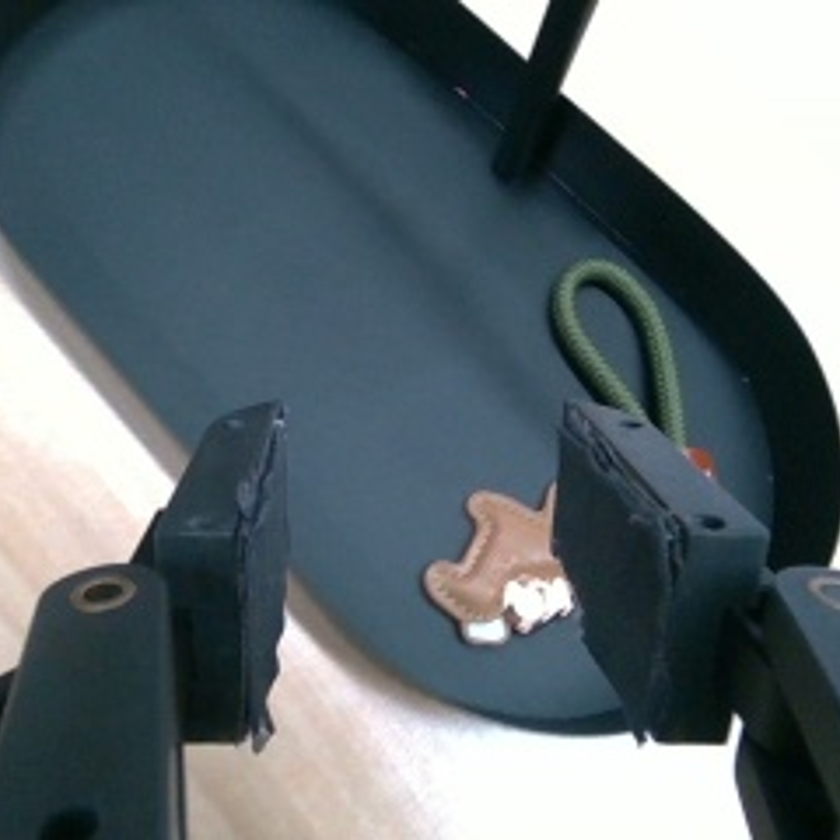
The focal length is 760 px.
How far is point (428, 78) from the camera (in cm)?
26.4
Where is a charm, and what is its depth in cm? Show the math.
Pixel: (502, 589)
Endpoints: (479, 491), (507, 635)
Apparent size = √((507 − 479)² + (635 − 491)²) = 147 px
Actual size ≈ 4.0 cm
Depth = focal length × actual size / apparent size = 760 × 4.0 / 147 = 20.7 cm
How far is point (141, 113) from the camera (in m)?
0.251
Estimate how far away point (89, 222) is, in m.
0.237
